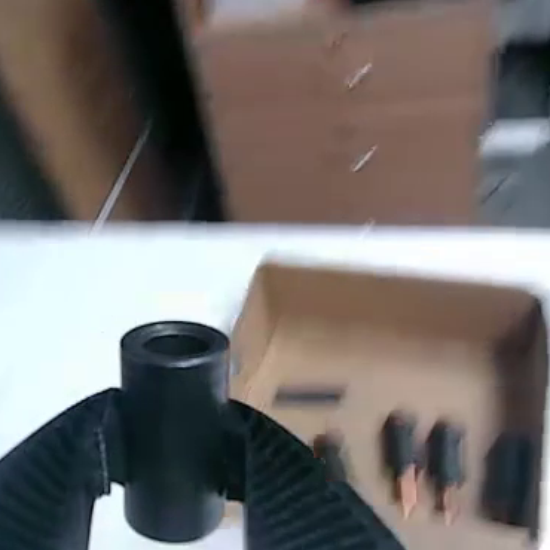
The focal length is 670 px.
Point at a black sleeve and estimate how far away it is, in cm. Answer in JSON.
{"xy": [176, 406], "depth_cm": 12.7}
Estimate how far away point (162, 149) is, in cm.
200.0
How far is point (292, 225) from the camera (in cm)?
178.0
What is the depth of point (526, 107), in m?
2.43
